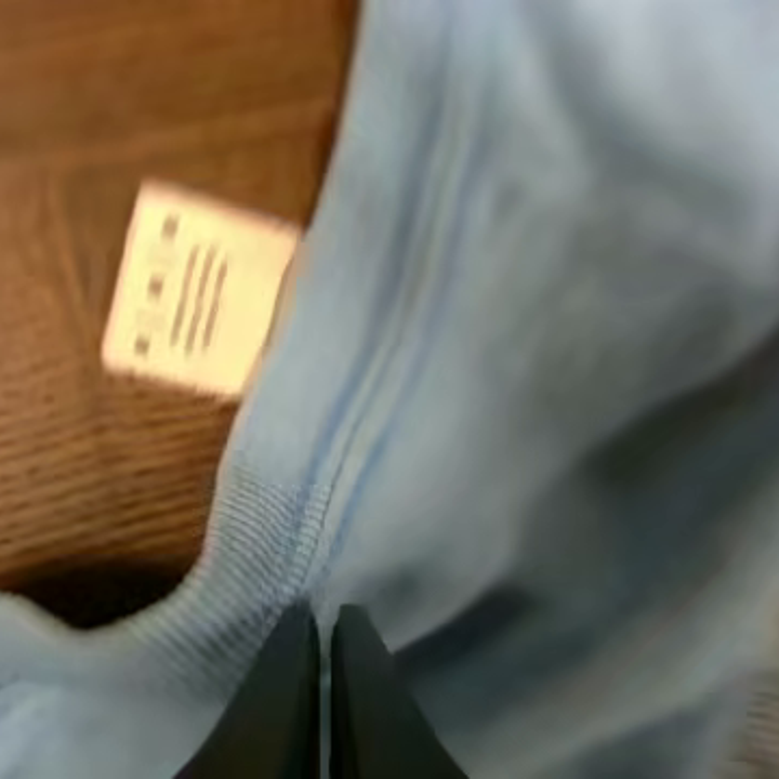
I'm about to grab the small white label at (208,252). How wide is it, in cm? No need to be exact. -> Roughly 2 centimetres
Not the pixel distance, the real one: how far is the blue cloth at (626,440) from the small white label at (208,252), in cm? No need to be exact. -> Roughly 8 centimetres
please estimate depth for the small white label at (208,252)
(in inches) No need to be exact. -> Roughly 4 inches
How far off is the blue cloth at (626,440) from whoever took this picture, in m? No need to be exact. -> Roughly 0.12 metres
